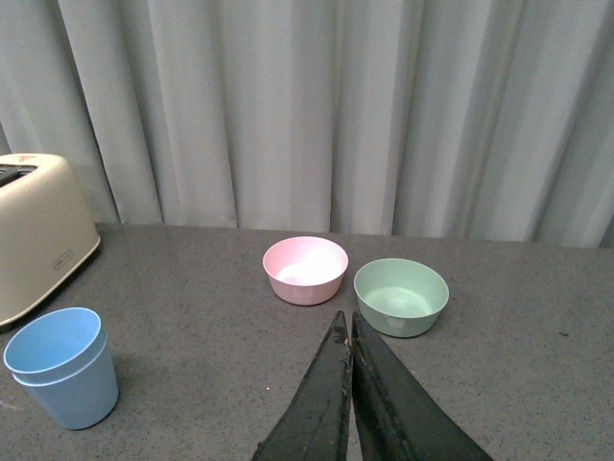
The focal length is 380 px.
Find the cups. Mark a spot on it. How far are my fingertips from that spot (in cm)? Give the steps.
Where the fingertips would meet: at (337, 321), depth ≈ 10.0 cm
Cups: at (63, 378), depth ≈ 32.1 cm
Forward = object depth − fingertip depth = 32.1 − 10.0 = 22.1 cm
Right of the fingertips ≈ -21.5 cm
Down from the fingertips ≈ 9.9 cm
Distance = √(forward² + right² + down²) = √(22.1² + (-21.5)² + 9.9²) = 32.4 cm
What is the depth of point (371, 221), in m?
0.69
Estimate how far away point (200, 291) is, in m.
0.55
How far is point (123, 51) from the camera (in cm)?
55.6
